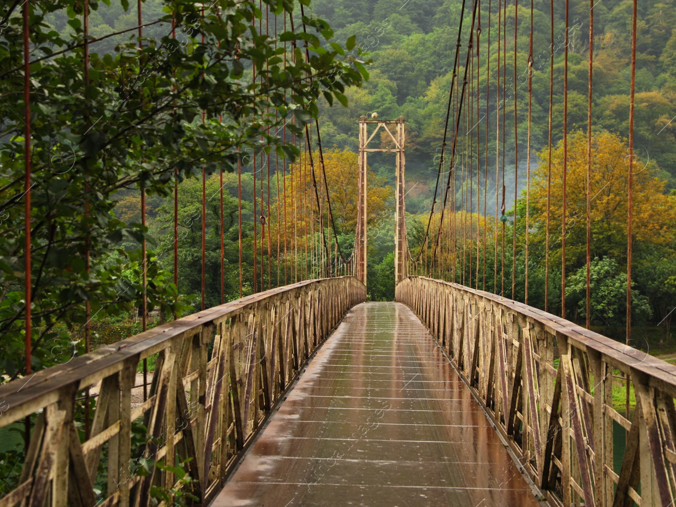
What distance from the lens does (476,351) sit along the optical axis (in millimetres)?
4218

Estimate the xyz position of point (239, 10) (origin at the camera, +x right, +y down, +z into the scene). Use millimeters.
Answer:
(-276, -679, 1699)

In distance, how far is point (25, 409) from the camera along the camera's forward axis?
1.10 m

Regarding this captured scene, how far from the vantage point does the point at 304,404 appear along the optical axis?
151 inches

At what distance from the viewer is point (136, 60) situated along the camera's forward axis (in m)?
1.98

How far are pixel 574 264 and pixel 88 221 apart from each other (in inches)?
864

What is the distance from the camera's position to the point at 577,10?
99.9ft

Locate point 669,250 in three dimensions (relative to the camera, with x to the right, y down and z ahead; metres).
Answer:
(10.92, -0.09, 19.81)

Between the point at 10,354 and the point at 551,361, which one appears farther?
the point at 551,361

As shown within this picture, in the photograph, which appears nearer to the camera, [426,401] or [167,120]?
[167,120]

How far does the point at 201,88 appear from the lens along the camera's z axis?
1.67 metres

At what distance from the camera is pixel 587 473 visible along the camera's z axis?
1.85m

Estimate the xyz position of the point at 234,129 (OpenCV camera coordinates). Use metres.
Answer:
(-0.32, -0.39, 1.89)

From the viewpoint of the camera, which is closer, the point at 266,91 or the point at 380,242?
the point at 266,91

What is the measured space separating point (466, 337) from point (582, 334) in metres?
2.63

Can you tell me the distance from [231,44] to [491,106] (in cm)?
3985

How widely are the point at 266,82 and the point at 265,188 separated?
2871 cm

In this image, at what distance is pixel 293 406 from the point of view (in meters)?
3.77

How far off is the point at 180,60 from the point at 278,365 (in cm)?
248

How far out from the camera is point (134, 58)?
1953 millimetres

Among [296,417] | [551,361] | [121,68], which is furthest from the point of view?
[296,417]

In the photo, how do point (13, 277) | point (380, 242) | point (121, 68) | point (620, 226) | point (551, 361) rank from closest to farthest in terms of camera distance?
1. point (13, 277)
2. point (121, 68)
3. point (551, 361)
4. point (620, 226)
5. point (380, 242)

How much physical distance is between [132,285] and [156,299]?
18 centimetres
